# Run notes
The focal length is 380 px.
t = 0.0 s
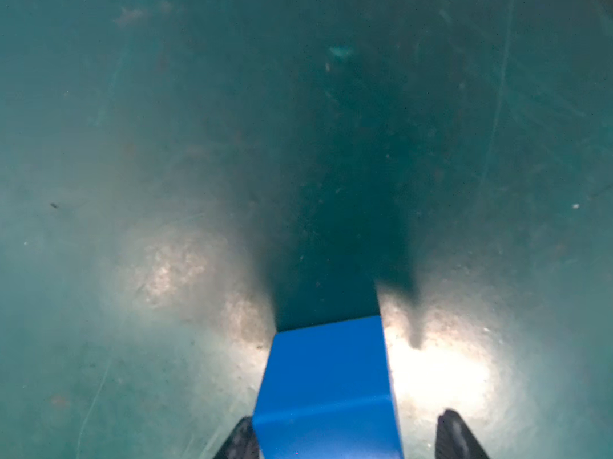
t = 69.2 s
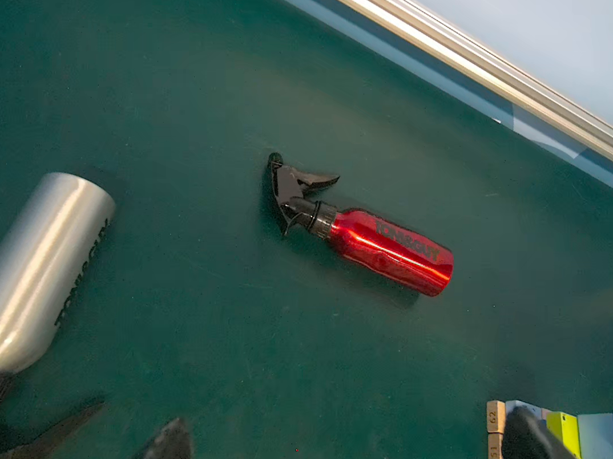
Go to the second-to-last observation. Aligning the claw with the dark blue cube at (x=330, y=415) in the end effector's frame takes 2 mm left and 15 mm up.
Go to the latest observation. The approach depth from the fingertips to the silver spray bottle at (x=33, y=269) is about 124 mm.
